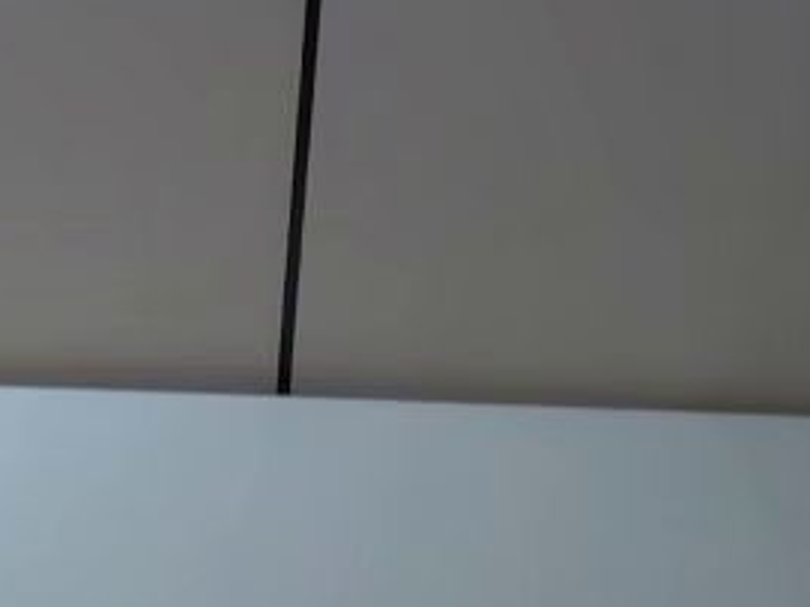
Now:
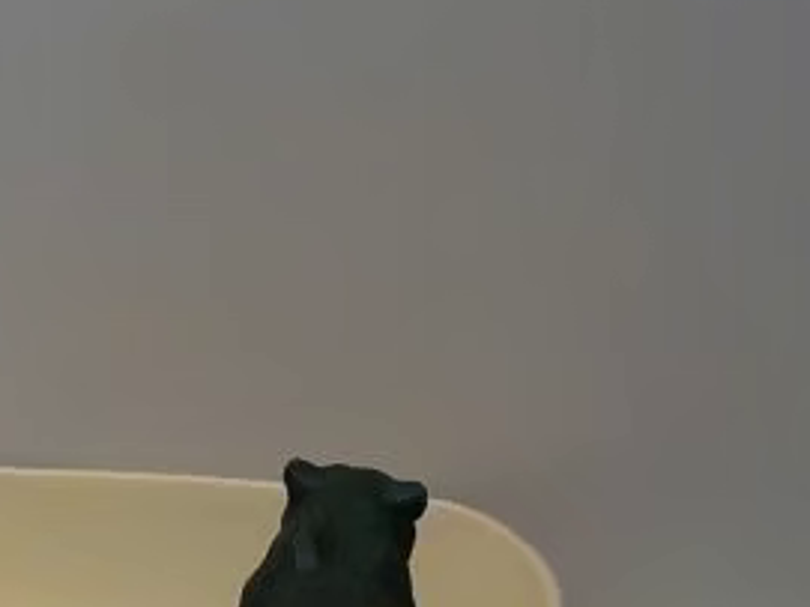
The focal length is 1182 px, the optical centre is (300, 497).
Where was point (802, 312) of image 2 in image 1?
out of view
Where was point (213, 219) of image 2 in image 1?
out of view
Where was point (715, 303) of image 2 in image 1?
out of view
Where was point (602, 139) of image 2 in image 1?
out of view
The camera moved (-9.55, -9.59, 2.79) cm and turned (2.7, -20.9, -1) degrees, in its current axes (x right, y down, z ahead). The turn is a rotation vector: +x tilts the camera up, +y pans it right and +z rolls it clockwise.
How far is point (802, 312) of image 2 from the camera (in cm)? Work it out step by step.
Same point in image 1: out of view, so can't triangulate
Depth by eye ~ 28.4 cm
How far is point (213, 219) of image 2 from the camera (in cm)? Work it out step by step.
Same point in image 1: out of view, so can't triangulate
Depth by eye ~ 30.8 cm
